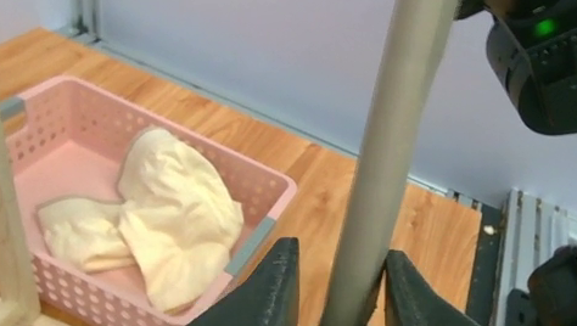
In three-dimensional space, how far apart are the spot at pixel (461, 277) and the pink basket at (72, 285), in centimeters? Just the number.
41.5
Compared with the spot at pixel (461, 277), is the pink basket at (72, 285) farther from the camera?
No.
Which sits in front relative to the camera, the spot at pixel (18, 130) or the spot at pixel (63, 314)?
spot at pixel (63, 314)
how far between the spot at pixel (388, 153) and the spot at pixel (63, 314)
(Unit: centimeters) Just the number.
42.9
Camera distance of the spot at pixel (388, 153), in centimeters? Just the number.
12.0
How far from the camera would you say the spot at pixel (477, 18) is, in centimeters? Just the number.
66.2
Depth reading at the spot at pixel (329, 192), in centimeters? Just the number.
67.2
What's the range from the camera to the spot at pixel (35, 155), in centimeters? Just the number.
60.9
